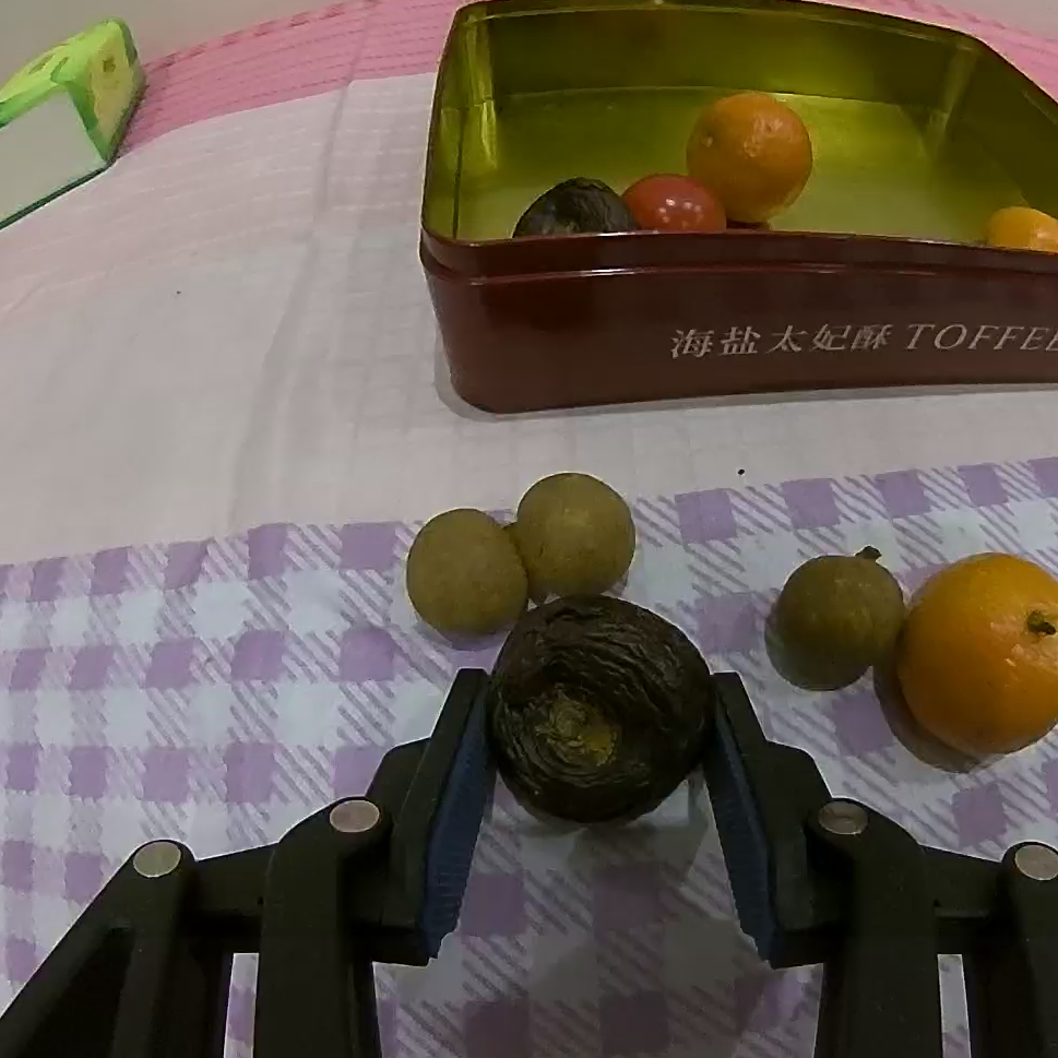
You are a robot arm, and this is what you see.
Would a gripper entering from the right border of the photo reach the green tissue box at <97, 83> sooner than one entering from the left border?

no

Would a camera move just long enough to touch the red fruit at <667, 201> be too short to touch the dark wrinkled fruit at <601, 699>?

no

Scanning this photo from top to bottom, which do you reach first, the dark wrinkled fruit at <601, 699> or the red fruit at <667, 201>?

the red fruit

